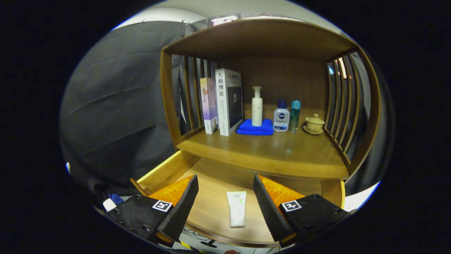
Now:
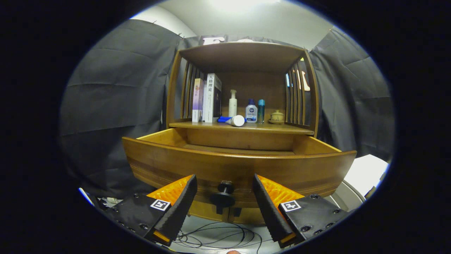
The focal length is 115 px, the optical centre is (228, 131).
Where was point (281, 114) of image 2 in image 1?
[320, 123]
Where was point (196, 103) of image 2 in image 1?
[206, 111]
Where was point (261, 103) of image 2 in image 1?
[295, 105]
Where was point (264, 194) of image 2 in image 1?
on the gripper
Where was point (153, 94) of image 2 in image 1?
hidden
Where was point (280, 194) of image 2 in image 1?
on the gripper
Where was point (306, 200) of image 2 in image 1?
on the gripper
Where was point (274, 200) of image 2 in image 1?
on the gripper
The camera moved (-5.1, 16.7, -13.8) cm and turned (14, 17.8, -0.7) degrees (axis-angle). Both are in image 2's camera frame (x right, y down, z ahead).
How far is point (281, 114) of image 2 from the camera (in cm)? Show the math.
Same point in image 1: (320, 123)
Lens distortion: too large to triangulate
Depth ≈ 54.6 cm
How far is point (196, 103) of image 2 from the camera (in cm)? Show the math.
Same point in image 1: (206, 111)
Lens distortion: too large to triangulate
Depth ≈ 51.8 cm
